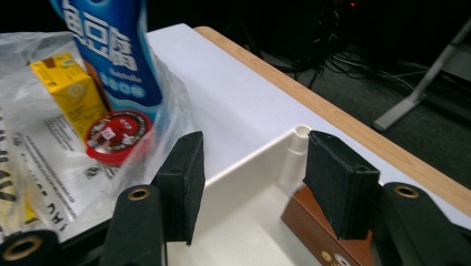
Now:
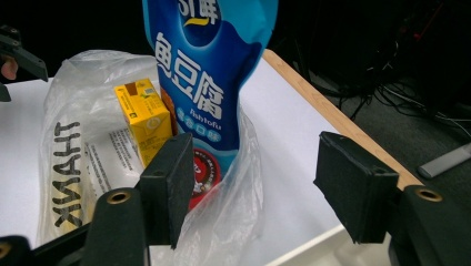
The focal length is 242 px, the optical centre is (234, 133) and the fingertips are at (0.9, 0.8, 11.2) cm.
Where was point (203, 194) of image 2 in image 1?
[136, 145]
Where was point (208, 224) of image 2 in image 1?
[142, 170]
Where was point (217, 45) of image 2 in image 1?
out of view
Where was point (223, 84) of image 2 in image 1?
[127, 31]
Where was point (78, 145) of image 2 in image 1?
[1, 128]
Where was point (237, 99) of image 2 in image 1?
[142, 43]
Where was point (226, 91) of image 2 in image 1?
[131, 37]
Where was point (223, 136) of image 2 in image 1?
[147, 89]
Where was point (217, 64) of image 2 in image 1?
[117, 13]
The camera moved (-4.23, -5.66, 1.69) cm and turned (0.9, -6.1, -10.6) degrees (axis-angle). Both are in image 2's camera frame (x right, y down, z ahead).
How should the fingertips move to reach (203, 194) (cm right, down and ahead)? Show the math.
Same point in image 1: (136, 145)
Lens distortion: small
Without the rotation = (136, 145) rotated by (-0.9, 6.1, 10.6) degrees = (164, 133)
Shift in y = 133 - 194 = -61 px
Pixels from centre = 133 - 133 = 0 px
Depth = (focal length * move down - pixels from centre * move ahead) / shift = (242 * (-5.66) - 0 * 1.69) / (-61) = (-1369.72 - 0) / (-61) = -1369.72 / (-61) = 22.5 cm
Right of the camera = (x - centre x) * depth / focal length = (203 - 234) * 22.5 / 242 = -2.9 cm
Down from the camera = (y - centre y) * depth / focal length = (194 - 133) * 22.5 / 242 = 5.7 cm
From the fingertips = (right, down, depth) - fingertips = (-2.9, 5.7, 22.5) - (0.9, 0.8, 11.2) = (-3.8, 4.9, 11.3) cm
Would the fingertips close on that exact spot? no
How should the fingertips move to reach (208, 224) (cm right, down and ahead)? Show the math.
Same point in image 1: (142, 170)
Lens distortion: small
Without the rotation = (142, 170) rotated by (-0.9, 6.1, 10.6) degrees = (165, 158)
Shift in y = 158 - 224 = -66 px
Pixels from centre = 158 - 133 = 25 px
Depth = (focal length * move down - pixels from centre * move ahead) / shift = (242 * (-5.66) - 25 * 1.69) / (-66) = (-1369.72 - 42.25) / (-66) = -1411.97 / (-66) = 21.4 cm
Right of the camera = (x - centre x) * depth / focal length = (208 - 234) * 21.4 / 242 = -2.3 cm
Down from the camera = (y - centre y) * depth / focal length = (224 - 133) * 21.4 / 242 = 8.0 cm
From the fingertips = (right, down, depth) - fingertips = (-2.3, 8.0, 21.4) - (0.9, 0.8, 11.2) = (-3.2, 7.2, 10.2) cm
Would the fingertips close on that exact spot? no
